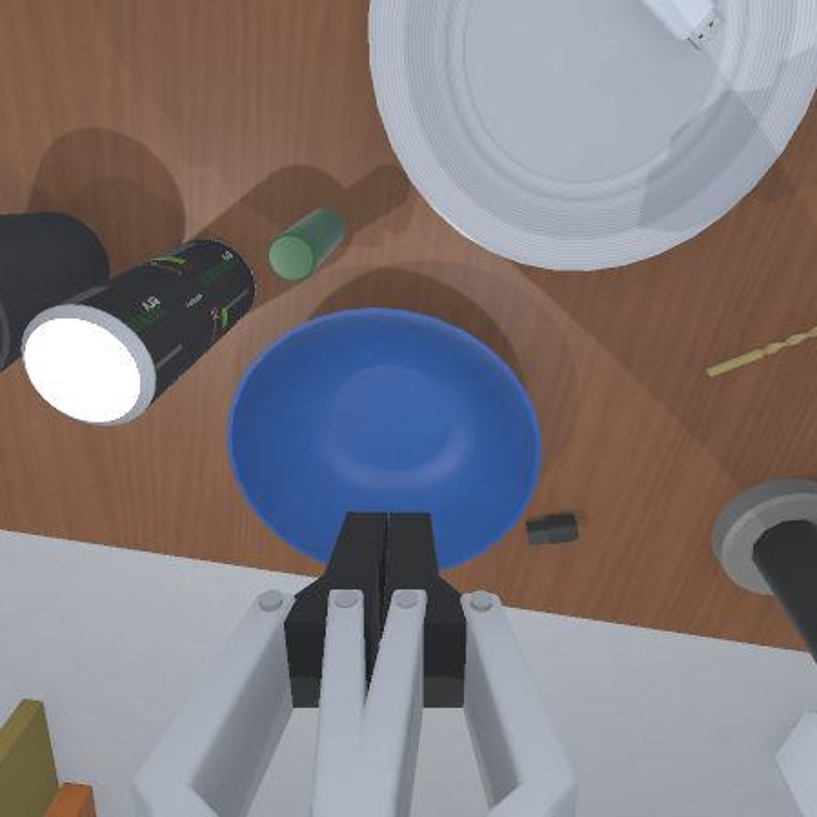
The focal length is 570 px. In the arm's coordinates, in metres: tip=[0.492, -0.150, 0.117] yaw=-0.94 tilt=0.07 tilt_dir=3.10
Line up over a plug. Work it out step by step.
Plug: at (552, 530)
Spot straight below the gripper: (425, 323)
Offset right in the picture ≈ 0.088 m
Offset up in the picture ≈ -0.157 m
Picture right, in the arm's axes = (cos(yaw), sin(yaw)) = (cos(-0.94), sin(-0.94)) = (0.590, -0.808)
Picture up, in the arm's axes = (-sin(yaw), cos(yaw)) = (0.808, 0.590)
Move = offset right × picture right + offset up × picture up = 0.088 × (0.590, -0.808) + (-0.157) × (0.808, 0.590) = (-0.075, -0.164) m
Target = tip + move = (0.492, -0.150) + (-0.075, -0.164) = (0.417, -0.314) m
Length of the move = √((-0.075)² + (-0.164)²) = 0.180 m
Lined up before the move (within 0.02 m)? 0.180 ≥ 0.02, so no
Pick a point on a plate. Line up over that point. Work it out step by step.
Plate: at (592, 88)
Spot straight below the gripper: (425, 323)
Offset right in the picture ≈ 0.083 m
Offset up in the picture ≈ 0.117 m
Picture right, in the arm's axes = (cos(yaw), sin(yaw)) = (cos(-0.94), sin(-0.94)) = (0.590, -0.808)
Picture up, in the arm's axes = (-sin(yaw), cos(yaw)) = (0.808, 0.590)
Move = offset right × picture right + offset up × picture up = 0.083 × (0.590, -0.808) + 0.117 × (0.808, 0.590) = (0.144, 0.002) m
Target = tip + move = (0.492, -0.150) + (0.144, 0.002) = (0.636, -0.148) m
Length of the move = √(0.144² + 0.002²) = 0.144 m
Lined up before the move (within 0.02 m)? 0.144 ≥ 0.02, so no
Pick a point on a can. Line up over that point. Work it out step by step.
Can: at (137, 332)
Spot straight below the gripper: (425, 323)
Offset right in the picture ≈ -0.109 m
Offset up in the picture ≈ 0.025 m
Picture right, in the arm's axes = (cos(yaw), sin(yaw)) = (cos(-0.94), sin(-0.94)) = (0.590, -0.808)
Picture up, in the arm's axes = (-sin(yaw), cos(yaw)) = (0.808, 0.590)
Move = offset right × picture right + offset up × picture up = -0.109 × (0.590, -0.808) + 0.025 × (0.808, 0.590) = (-0.044, 0.103) m
Target = tip + move = (0.492, -0.150) + (-0.044, 0.103) = (0.448, -0.047) m
Length of the move = √((-0.044)² + 0.103²) = 0.112 m
Lined up before the move (within 0.02 m)? 0.112 ≥ 0.02, so no
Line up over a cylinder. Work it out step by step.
Cylinder: at (306, 244)
Spot straight below the gripper: (425, 323)
Offset right in the picture ≈ -0.052 m
Offset up in the picture ≈ 0.051 m
Picture right, in the arm's axes = (cos(yaw), sin(yaw)) = (cos(-0.94), sin(-0.94)) = (0.590, -0.808)
Picture up, in the arm's axes = (-sin(yaw), cos(yaw)) = (0.808, 0.590)
Move = offset right × picture right + offset up × picture up = -0.052 × (0.590, -0.808) + 0.051 × (0.808, 0.590) = (0.011, 0.072) m
Target = tip + move = (0.492, -0.150) + (0.011, 0.072) = (0.503, -0.078) m
Length of the move = √(0.011² + 0.072²) = 0.073 m
Lined up before the move (within 0.02 m)? 0.073 ≥ 0.02, so no
